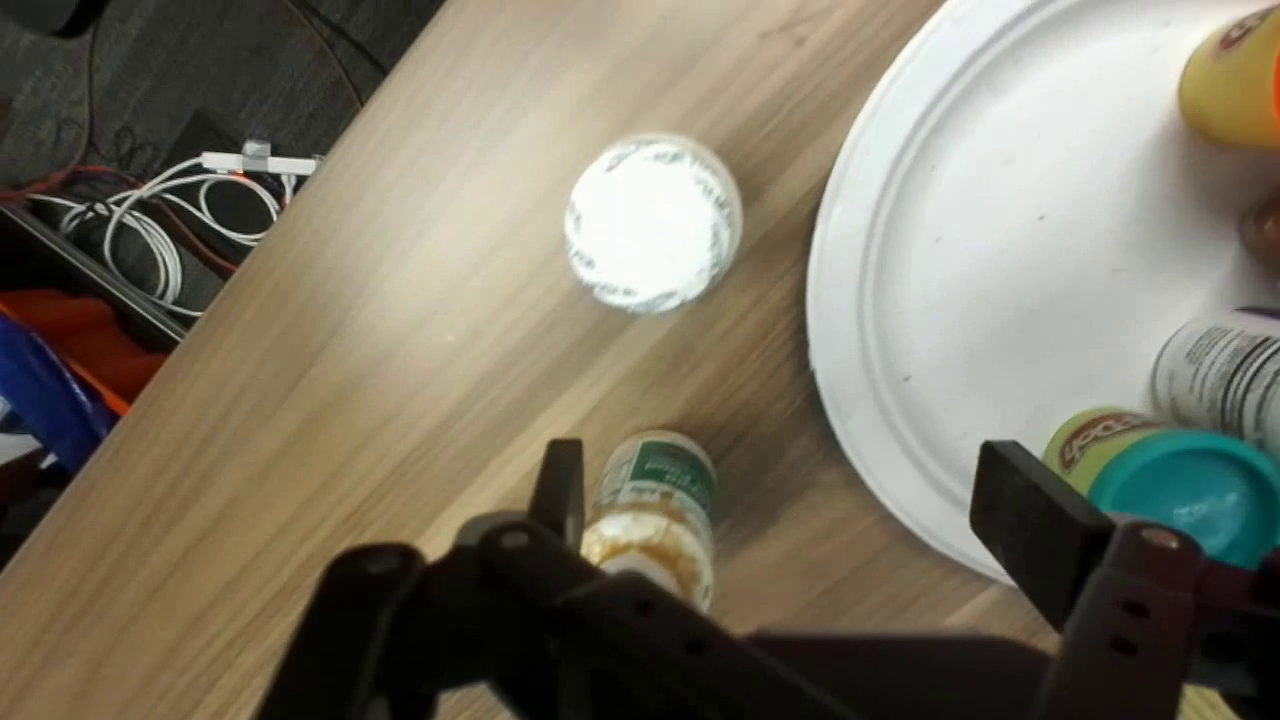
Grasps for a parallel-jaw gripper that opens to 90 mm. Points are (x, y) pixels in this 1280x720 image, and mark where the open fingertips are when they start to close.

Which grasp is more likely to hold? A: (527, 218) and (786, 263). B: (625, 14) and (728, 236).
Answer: A

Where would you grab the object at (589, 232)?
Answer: [[601, 118], [712, 322]]

